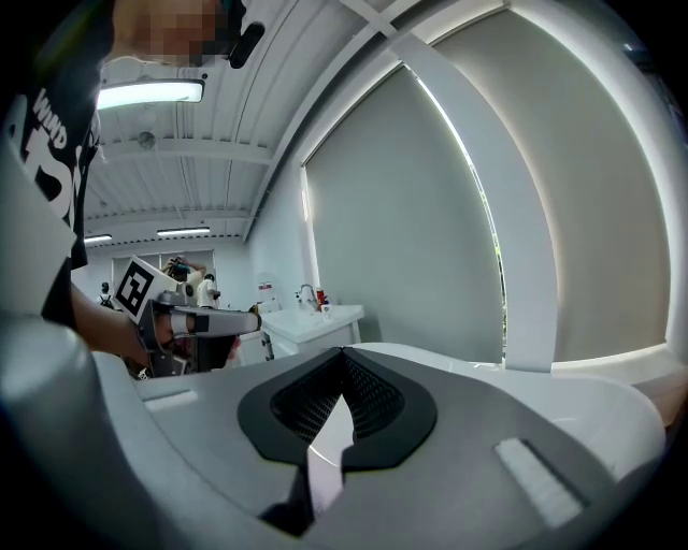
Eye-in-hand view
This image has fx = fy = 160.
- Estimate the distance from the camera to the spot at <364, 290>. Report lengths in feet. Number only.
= 4.1
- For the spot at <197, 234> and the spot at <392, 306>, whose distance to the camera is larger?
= spot at <197, 234>
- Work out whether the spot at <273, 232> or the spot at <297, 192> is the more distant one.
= spot at <273, 232>
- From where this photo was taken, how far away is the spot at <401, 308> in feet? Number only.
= 3.4
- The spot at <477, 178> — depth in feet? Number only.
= 2.0
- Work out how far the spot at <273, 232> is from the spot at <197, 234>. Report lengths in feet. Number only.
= 10.4
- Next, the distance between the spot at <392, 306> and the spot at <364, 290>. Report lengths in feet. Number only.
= 0.9
